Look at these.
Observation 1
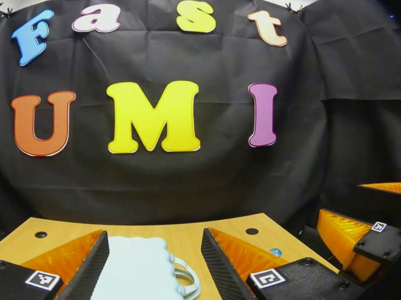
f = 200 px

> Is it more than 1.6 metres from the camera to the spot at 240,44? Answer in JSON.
{"estimate": false}
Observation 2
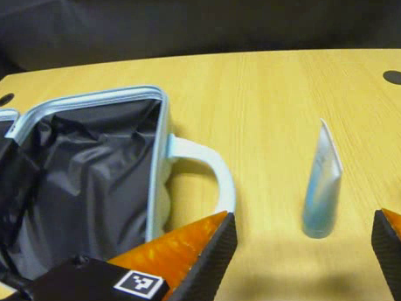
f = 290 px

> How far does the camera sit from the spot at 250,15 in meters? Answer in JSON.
{"estimate_m": 0.507}
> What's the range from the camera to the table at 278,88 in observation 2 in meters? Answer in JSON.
{"estimate_m": 0.431}
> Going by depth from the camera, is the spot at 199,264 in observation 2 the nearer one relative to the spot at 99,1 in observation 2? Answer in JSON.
{"estimate": true}
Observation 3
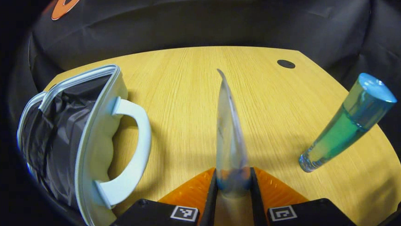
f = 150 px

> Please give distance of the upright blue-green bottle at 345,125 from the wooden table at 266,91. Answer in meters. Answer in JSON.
{"estimate_m": 0.198}
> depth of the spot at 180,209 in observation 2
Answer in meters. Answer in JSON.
{"estimate_m": 0.297}
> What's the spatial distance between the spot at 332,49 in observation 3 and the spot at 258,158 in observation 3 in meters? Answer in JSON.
{"estimate_m": 0.674}
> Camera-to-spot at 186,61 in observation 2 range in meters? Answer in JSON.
{"estimate_m": 0.554}
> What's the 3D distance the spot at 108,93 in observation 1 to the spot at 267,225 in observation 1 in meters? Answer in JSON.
{"estimate_m": 0.839}
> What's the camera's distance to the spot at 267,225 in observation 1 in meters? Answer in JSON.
{"estimate_m": 0.707}
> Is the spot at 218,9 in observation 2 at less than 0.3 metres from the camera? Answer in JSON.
{"estimate": false}
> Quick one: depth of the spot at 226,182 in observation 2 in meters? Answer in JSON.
{"estimate_m": 0.248}
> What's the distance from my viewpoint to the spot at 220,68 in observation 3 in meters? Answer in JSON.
{"estimate_m": 0.333}
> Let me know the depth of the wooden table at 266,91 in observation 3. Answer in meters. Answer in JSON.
{"estimate_m": 0.261}
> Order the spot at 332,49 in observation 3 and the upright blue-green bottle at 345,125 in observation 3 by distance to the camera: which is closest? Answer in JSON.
{"estimate": "upright blue-green bottle at 345,125 in observation 3"}
